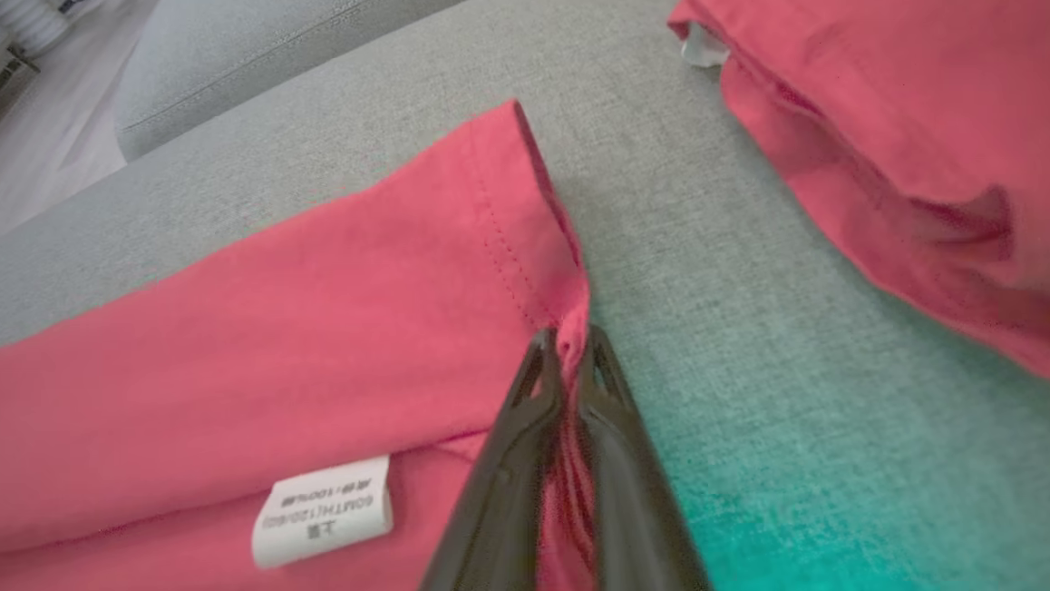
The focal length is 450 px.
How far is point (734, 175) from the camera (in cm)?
12.4
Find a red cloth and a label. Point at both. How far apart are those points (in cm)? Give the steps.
Red cloth: pixel (319, 353), depth: about 11.2 cm
Label: pixel (327, 510), depth: about 9.1 cm
Offset in the image plane: about 3.3 cm
Depth offset = 11.2 - 9.1 = 2.1 cm
Total distance = sqrt(offset in the image plane^2 + depth offset^2) = sqrt(3.3^2 + 2.1^2) = 3.9 cm
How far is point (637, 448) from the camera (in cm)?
6.9
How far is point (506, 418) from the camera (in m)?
0.08
